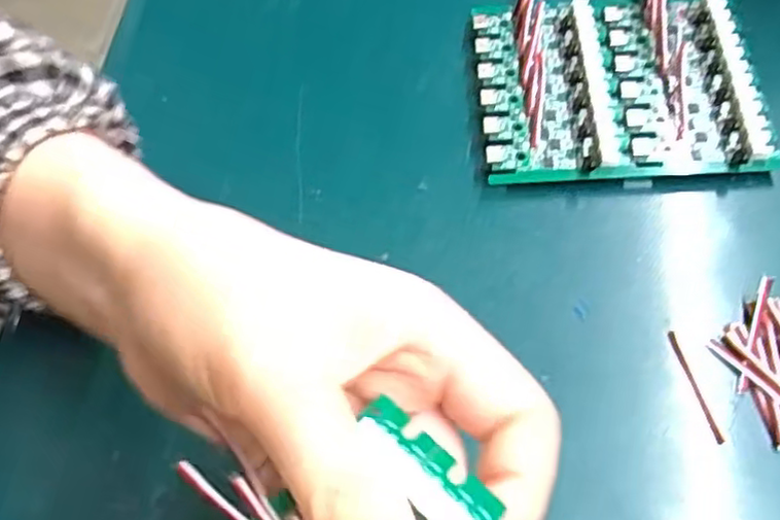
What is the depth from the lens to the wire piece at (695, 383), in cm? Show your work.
Edge pixels: (668, 330), (723, 444)
Physical size across the line of sight ~ 4.8 cm
Size in pixels = sqrt((723 - 668)**2 + (444 - 330)**2) = 127 px
Focal length ~ 680 px
Distance = focal length * physical size / size in pixels = 680 * 4.8 / 127 = 25.7 cm
